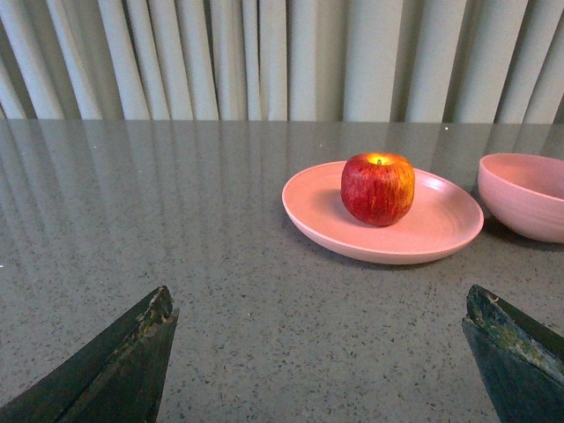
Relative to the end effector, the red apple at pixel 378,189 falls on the right.
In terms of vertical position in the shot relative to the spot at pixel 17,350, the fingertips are further up.
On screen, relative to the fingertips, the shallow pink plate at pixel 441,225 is higher.
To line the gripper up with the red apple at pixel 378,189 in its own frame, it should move 7.8 centimetres right and 6.6 centimetres down.
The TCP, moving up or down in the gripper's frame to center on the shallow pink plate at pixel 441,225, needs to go 11.1 centimetres down.
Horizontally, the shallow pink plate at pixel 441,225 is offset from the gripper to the right.
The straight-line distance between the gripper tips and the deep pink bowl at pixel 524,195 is 28.0 centimetres.
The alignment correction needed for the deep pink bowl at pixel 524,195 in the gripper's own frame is 19.8 centimetres right and 6.3 centimetres down.
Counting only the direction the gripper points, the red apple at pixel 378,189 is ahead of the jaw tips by 20.7 centimetres.
